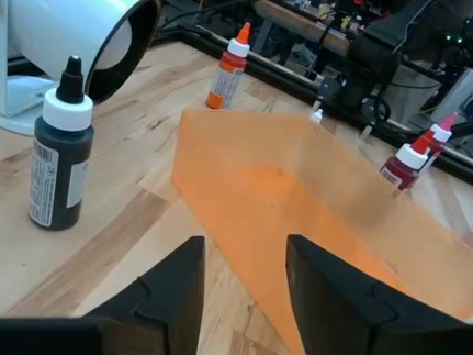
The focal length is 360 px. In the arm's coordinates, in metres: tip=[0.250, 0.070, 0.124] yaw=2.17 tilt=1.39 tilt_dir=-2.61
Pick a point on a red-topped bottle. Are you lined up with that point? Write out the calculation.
Red-topped bottle: pixel (401, 169)
Spot straight below the gripper: below the picture
Offset right in the picture ≈ 0.209 m
Offset up in the picture ≈ 0.253 m
Picture right, in the arm's axes = (cos(yaw), sin(yaw)) = (cos(2.17), sin(2.17)) = (-0.564, 0.826)
Picture up, in the arm's axes = (-sin(yaw), cos(yaw)) = (-0.826, -0.564)
Move = offset right × picture right + offset up × picture up = 0.209 × (-0.564, 0.826) + 0.253 × (-0.826, -0.564) = (-0.327, 0.030) m
Target = tip + move = (0.250, 0.070) + (-0.327, 0.030) = (-0.077, 0.100) m
Length of the move = √((-0.327)² + 0.030²) = 0.328 m
Lined up (within 0.02 m)? 0.328 ≥ 0.02, so no
